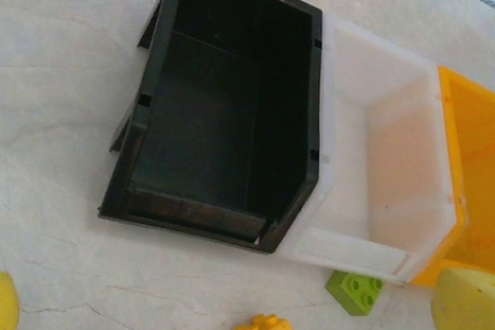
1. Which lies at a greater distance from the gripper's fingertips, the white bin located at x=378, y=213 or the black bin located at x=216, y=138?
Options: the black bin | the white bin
the white bin
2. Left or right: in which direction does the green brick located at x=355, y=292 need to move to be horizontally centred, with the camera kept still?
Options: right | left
left
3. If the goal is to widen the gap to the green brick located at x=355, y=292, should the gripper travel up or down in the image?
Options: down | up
up
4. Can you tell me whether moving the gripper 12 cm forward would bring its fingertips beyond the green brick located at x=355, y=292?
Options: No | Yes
No
